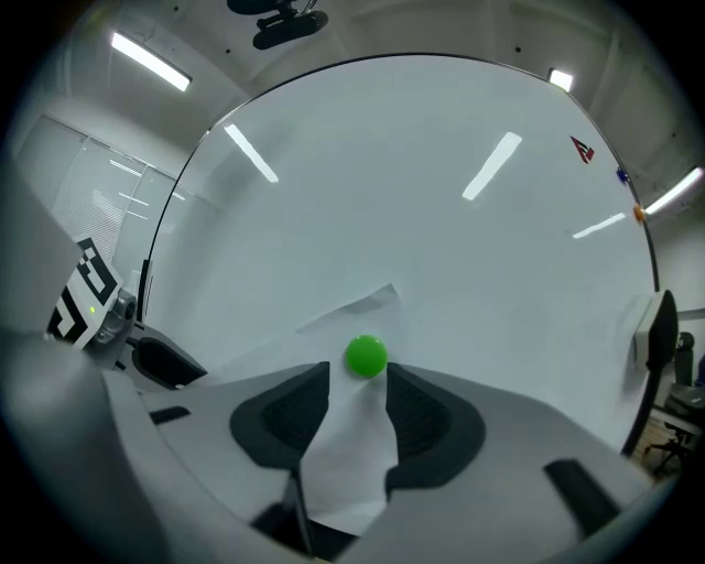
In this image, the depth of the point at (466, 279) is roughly 10.9 centimeters.
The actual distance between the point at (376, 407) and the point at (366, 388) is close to 1.8 centimeters.
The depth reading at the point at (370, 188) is 14.3 centimeters.
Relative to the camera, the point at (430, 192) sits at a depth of 12.7 centimeters.
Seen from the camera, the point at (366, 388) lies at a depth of 11.5 centimeters.
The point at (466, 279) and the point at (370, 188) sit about 11.3 centimeters from each other.
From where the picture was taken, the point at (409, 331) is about 11.4 centimeters away.
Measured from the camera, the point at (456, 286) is 11.0 centimeters away.
